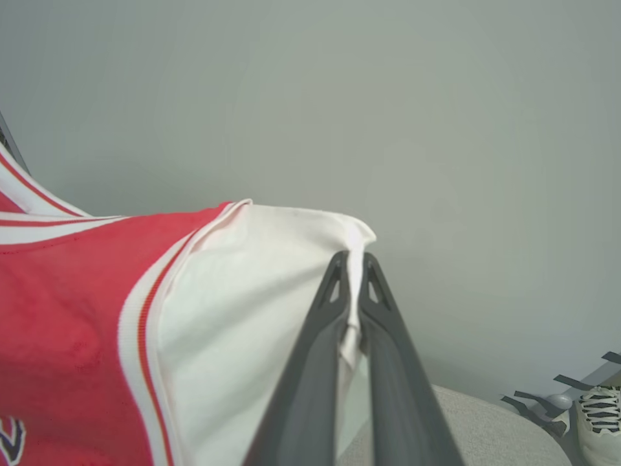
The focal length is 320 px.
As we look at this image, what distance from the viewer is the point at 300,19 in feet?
1.106

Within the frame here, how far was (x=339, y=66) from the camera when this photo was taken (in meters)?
0.349

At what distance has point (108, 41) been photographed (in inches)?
17.65

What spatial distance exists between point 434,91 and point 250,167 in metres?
0.274

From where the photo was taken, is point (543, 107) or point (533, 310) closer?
point (543, 107)

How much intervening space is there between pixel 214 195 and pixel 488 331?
501 mm

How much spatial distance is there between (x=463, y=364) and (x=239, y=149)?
533 millimetres

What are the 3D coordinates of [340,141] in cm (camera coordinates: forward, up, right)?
(40.1, 11.6, 3.9)

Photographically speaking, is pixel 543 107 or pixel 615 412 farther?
pixel 615 412

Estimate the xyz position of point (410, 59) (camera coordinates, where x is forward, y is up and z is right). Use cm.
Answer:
(31.7, 17.8, 10.3)

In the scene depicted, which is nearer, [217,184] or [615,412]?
[217,184]

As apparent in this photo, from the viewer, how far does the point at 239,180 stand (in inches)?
19.89

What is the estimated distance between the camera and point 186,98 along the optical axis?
0.455m

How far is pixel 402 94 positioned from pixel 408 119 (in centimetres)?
2.9

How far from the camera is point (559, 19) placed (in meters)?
0.248

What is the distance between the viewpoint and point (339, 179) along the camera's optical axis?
43.4cm

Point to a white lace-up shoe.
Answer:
(605,413)

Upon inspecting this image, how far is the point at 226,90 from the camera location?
424mm
